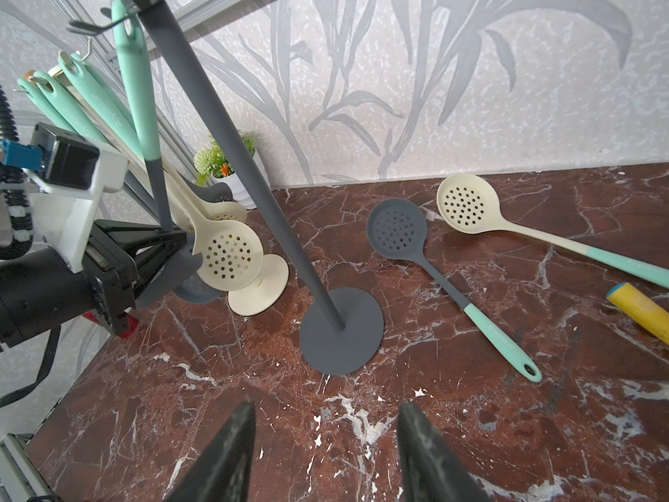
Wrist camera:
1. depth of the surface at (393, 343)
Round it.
around 41 centimetres
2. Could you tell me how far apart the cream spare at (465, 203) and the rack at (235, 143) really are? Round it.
around 40 centimetres
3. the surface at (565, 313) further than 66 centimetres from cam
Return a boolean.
false
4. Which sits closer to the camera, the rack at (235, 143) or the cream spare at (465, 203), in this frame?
the rack
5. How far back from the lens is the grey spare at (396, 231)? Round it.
around 50 centimetres
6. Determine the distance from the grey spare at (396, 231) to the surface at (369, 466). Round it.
around 33 centimetres
